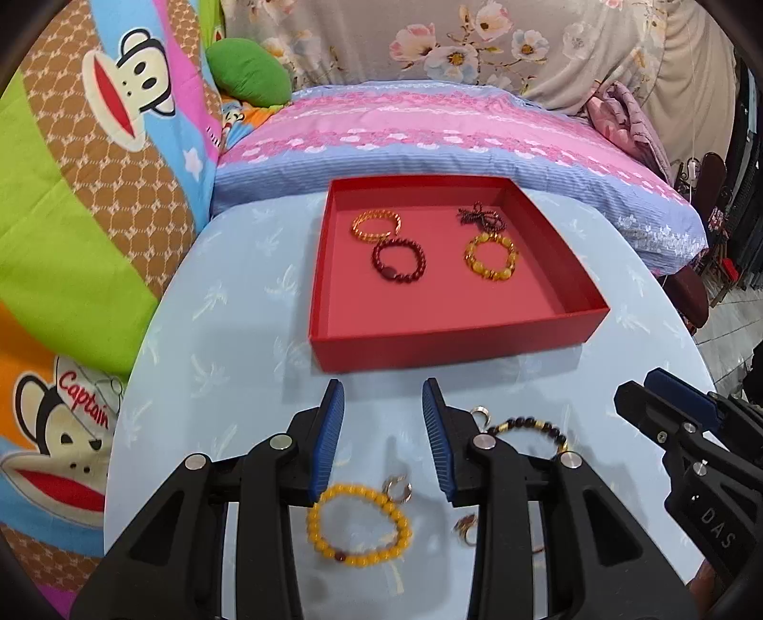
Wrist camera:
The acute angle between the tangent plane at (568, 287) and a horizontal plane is 84 deg.
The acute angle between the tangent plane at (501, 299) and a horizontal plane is 1 deg.
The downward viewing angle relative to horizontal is 51 deg.
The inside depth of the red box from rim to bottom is 49 mm.
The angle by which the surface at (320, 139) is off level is 4 deg.
